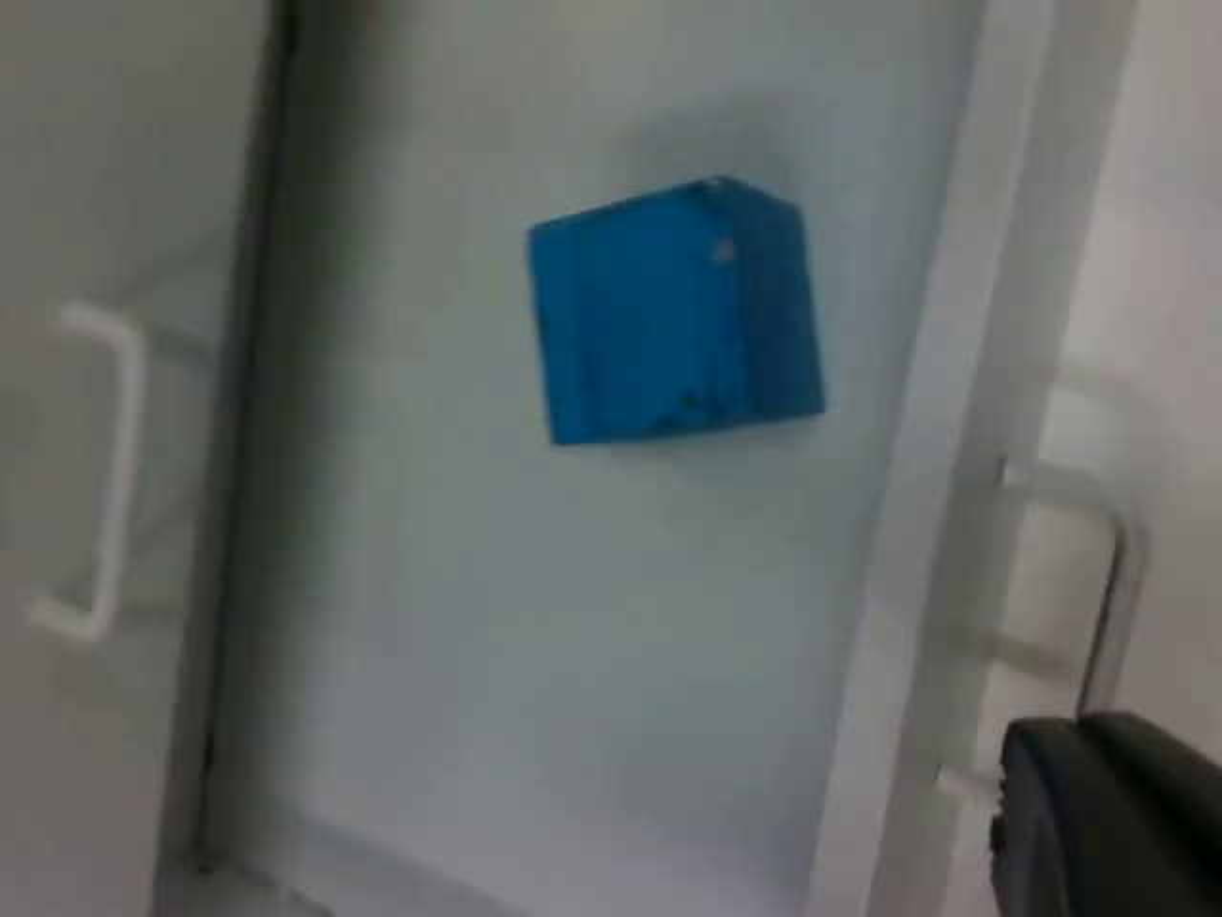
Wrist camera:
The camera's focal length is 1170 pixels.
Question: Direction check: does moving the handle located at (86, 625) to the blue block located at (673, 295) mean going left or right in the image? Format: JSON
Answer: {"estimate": "right"}

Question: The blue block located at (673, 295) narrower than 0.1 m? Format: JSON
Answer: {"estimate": true}

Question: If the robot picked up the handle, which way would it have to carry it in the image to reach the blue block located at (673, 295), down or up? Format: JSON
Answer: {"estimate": "up"}

